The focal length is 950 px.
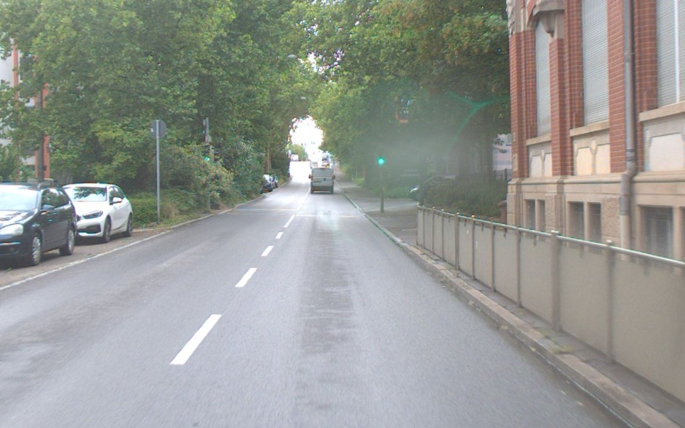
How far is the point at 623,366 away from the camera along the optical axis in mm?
7397

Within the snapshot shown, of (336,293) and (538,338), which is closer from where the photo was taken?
(538,338)

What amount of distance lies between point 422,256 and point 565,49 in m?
4.93

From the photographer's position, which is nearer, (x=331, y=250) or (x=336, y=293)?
(x=336, y=293)

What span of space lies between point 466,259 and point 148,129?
17656 millimetres

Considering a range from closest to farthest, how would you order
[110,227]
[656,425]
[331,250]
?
[656,425], [331,250], [110,227]

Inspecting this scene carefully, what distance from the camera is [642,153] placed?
1381 centimetres

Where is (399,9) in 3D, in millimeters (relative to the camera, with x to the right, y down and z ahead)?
(2000, -6870, 33389)

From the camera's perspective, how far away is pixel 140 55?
112 feet

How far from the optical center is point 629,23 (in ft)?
45.2

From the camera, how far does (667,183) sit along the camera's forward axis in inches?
494

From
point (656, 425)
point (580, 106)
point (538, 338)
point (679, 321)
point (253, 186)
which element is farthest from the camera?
point (253, 186)

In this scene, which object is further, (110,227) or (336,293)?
(110,227)

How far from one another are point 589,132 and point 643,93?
2989 mm

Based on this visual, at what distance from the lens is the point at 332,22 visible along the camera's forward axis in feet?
148

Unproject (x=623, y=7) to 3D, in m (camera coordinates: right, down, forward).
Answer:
(4.19, -2.93, 14.04)

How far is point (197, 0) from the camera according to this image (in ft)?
107

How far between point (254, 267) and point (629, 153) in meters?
6.82

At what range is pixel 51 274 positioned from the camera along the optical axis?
15741mm

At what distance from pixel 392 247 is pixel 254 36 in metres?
37.1

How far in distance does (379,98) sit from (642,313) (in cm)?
3846

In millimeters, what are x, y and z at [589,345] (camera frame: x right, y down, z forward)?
(2197, 1111, 8478)

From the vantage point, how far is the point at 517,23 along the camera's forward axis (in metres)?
21.5
